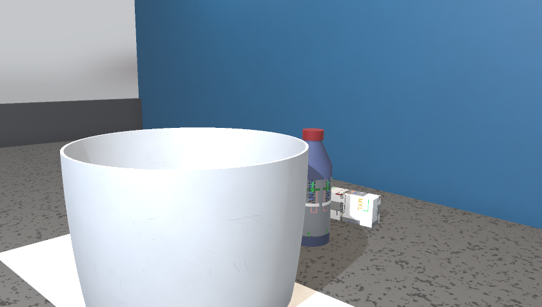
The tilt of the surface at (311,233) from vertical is 0°.
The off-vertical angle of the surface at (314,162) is 26°.
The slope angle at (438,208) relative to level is 0°.
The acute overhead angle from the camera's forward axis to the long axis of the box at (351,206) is 54°.
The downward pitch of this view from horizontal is 11°.
